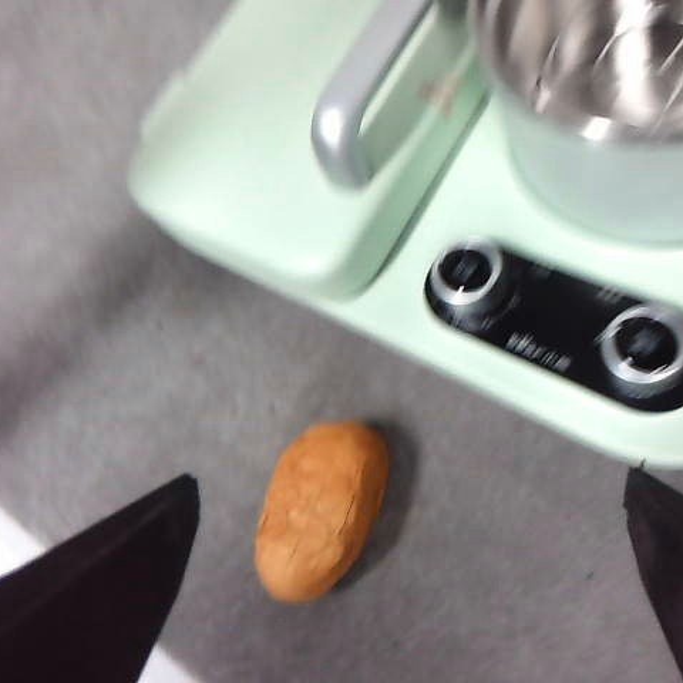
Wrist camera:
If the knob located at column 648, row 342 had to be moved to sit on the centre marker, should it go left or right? left
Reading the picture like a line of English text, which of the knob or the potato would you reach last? the knob
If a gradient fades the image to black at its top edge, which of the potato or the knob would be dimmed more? the knob
